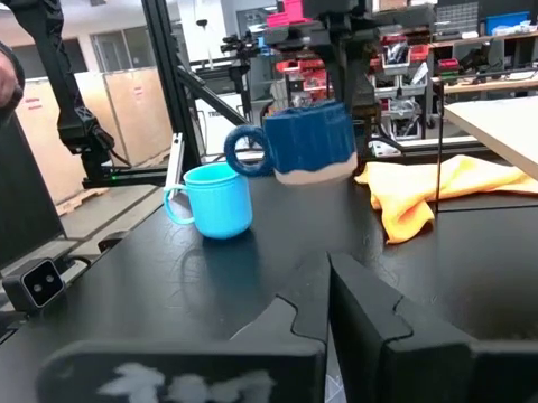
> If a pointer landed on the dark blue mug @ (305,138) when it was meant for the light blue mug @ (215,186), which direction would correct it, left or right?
left
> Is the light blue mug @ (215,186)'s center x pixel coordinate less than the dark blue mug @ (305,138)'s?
yes
